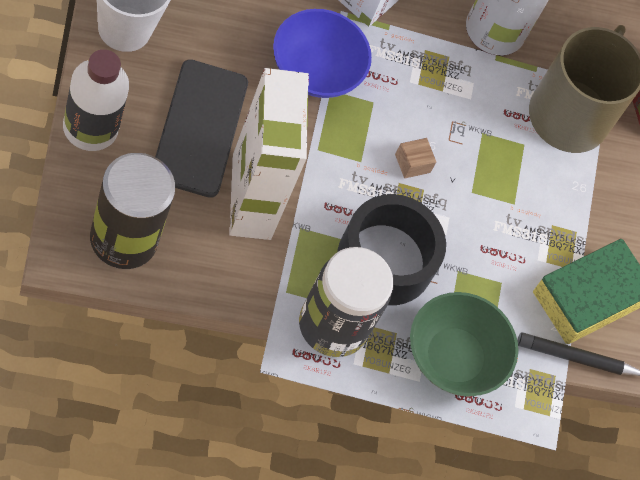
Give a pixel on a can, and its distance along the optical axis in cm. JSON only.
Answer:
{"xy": [131, 210], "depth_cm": 176.9}

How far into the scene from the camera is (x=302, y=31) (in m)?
2.02

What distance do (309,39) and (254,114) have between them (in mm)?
216

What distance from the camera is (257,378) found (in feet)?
8.97

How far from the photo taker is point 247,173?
1837 millimetres

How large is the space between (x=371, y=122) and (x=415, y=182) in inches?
3.08

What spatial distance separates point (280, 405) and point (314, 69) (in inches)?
32.30

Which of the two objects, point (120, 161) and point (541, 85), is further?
point (541, 85)

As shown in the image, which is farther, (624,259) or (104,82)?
(624,259)

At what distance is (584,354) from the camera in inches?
75.76

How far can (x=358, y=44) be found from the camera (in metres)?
2.02

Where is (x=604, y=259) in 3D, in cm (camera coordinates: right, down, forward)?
(28.2, 1.9, 194.9)

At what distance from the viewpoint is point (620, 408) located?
2832mm

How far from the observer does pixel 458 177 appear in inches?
78.63

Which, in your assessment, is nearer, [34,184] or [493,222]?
[493,222]

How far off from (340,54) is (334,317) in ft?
1.13

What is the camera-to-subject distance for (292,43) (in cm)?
201.4

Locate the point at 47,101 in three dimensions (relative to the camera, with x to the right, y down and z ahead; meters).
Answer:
(-0.396, -0.201, 2.851)
